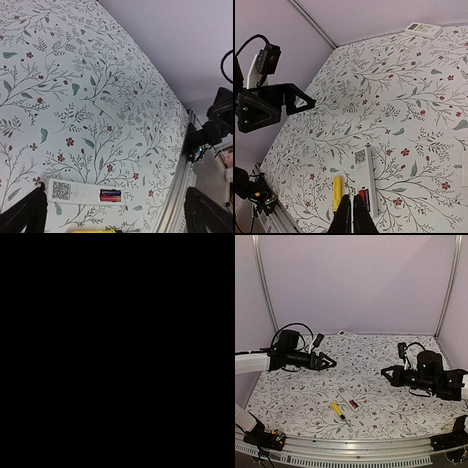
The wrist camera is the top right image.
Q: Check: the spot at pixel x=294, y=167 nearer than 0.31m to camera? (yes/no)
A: No
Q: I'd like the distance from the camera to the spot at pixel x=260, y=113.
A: Approximately 24.3cm
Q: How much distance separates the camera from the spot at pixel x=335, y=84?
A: Approximately 61.0cm
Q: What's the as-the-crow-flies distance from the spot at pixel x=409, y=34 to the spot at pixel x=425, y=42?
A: Approximately 10.0cm
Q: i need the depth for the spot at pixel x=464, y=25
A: Approximately 37.3cm
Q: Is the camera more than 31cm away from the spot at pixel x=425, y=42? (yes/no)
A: Yes
